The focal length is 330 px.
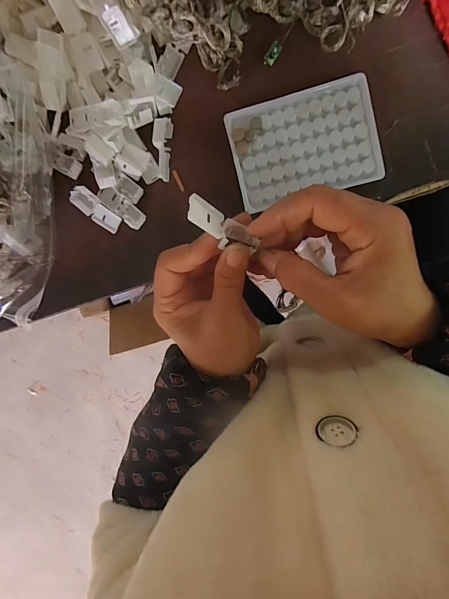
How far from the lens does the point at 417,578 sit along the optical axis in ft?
0.45

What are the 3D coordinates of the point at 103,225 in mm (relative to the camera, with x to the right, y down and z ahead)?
(-123, -75, 336)

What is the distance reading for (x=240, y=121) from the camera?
1.014ft

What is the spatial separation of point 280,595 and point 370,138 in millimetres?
339

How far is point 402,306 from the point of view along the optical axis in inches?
7.64

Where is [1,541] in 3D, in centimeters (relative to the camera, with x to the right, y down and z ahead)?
(-87.5, 95.0, 129.8)

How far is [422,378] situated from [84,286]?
0.32m

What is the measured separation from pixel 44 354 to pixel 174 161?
40.89 inches

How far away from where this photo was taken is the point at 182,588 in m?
0.17

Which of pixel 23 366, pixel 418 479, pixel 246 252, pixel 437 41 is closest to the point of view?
pixel 418 479

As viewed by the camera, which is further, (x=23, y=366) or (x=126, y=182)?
(x=23, y=366)

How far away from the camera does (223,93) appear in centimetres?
31.7

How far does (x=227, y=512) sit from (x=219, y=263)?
0.497 ft

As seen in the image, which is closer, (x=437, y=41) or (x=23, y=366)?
(x=437, y=41)

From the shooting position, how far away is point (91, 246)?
1.121ft

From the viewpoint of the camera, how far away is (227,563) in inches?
6.89

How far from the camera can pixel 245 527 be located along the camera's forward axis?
18.6 centimetres

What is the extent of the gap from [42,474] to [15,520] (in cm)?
23.9

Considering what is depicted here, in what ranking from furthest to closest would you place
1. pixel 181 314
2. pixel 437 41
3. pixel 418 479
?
1. pixel 437 41
2. pixel 181 314
3. pixel 418 479

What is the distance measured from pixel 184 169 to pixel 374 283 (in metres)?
0.22

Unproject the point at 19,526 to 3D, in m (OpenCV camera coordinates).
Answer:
(-0.799, 0.884, 1.288)

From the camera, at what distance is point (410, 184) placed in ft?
1.01

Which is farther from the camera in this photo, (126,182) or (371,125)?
(126,182)
